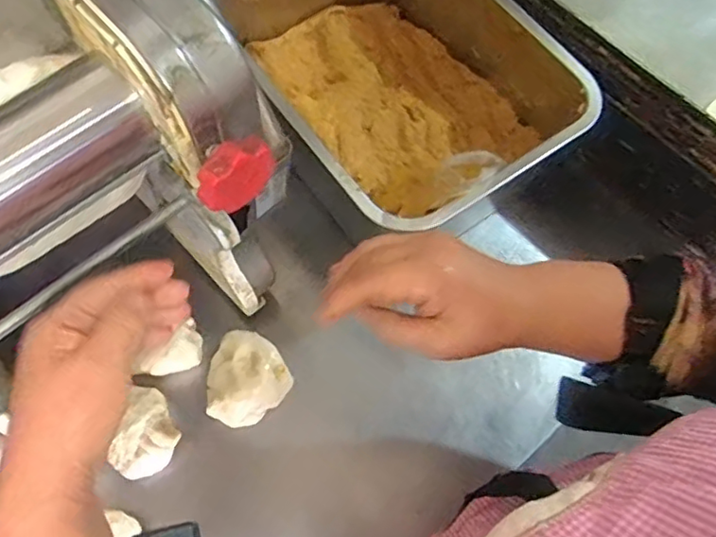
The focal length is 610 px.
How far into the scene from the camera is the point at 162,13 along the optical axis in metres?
0.308

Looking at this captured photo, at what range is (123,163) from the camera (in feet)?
1.228

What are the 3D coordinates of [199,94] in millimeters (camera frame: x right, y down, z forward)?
(-81, -88, 312)

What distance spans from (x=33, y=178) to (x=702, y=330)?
387 millimetres

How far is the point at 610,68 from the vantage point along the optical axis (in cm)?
60.4

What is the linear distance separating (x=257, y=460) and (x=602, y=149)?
1.577ft

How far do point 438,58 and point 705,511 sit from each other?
57.6cm

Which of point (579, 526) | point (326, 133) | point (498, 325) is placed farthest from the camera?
point (326, 133)

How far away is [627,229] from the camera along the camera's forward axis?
704mm

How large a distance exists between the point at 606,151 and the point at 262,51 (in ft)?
1.285

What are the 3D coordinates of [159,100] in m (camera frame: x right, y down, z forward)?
(-0.099, -0.083, 0.305)

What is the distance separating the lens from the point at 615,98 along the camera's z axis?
61.8 centimetres

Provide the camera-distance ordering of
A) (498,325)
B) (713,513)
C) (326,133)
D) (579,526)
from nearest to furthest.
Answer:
1. (713,513)
2. (579,526)
3. (498,325)
4. (326,133)

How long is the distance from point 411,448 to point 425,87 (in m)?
0.410

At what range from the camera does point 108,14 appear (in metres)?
0.304

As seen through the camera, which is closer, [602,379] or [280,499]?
[602,379]

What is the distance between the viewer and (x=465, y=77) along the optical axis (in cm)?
69.7

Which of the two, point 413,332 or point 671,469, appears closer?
point 671,469

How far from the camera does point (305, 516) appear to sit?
557 mm

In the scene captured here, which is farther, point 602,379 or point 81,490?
point 602,379

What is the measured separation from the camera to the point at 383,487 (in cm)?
57.5

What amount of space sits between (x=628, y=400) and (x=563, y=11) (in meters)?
0.404

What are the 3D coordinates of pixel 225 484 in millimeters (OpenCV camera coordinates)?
(-121, 198, 556)
